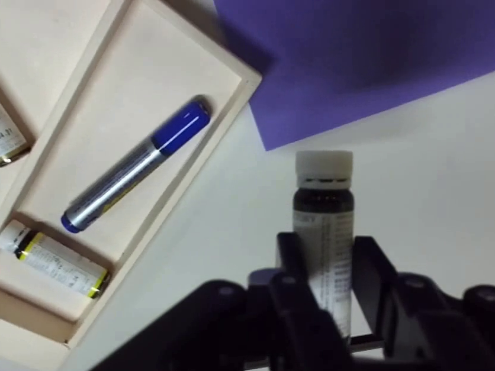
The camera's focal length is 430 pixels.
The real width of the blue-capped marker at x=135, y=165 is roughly 1.9 cm.
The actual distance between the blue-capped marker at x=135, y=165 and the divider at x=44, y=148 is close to 5.7 cm.
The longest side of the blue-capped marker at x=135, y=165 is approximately 13.1 cm.
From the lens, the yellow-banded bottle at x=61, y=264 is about 30.9 cm away.
